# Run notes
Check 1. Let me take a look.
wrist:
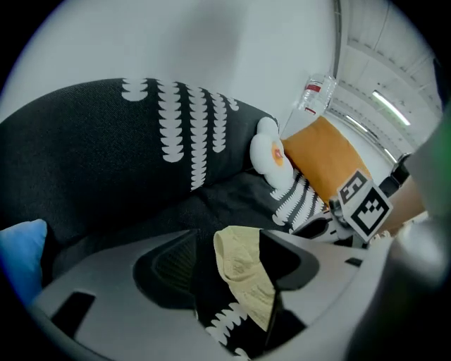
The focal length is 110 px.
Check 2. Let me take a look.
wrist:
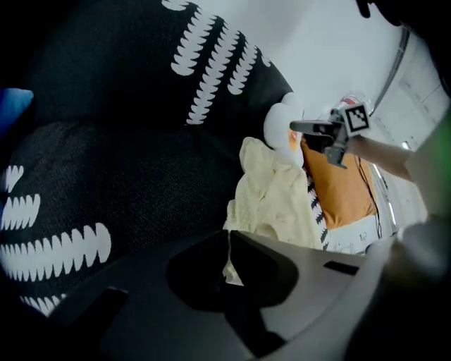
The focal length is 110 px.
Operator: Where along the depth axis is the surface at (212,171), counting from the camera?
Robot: 20.6 cm
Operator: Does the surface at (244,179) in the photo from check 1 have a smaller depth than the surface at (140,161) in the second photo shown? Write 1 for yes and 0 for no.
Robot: 0
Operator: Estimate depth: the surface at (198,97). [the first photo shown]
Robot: 20.7 cm
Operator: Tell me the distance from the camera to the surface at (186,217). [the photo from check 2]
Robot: 13.9 cm
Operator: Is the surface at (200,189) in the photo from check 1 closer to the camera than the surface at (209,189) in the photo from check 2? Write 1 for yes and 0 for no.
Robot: 0
